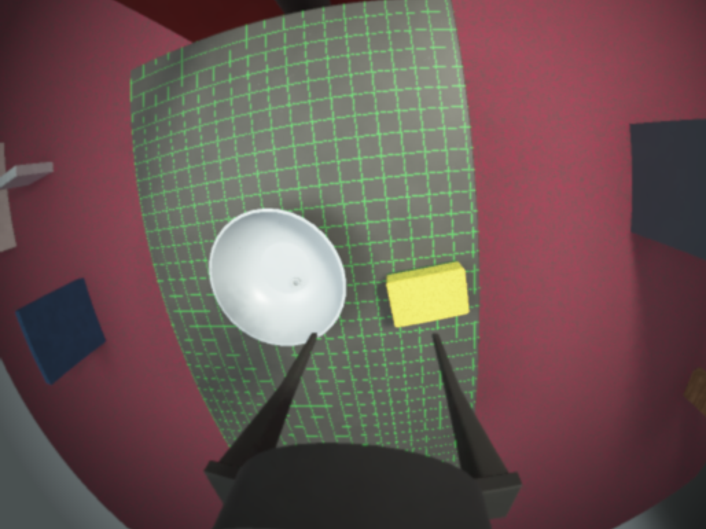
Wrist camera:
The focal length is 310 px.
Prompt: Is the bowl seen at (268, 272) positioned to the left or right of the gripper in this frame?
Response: left

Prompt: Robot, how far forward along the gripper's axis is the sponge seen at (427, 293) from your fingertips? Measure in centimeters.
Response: 23.1 centimeters

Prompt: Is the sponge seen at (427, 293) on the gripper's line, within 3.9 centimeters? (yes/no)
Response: no

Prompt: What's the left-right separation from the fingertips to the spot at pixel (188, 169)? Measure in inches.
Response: left by 11.7 inches

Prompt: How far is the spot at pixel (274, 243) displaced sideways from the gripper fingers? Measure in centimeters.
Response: left by 15.7 centimeters

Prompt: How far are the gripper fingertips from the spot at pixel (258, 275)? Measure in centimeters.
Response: 32.4 centimeters

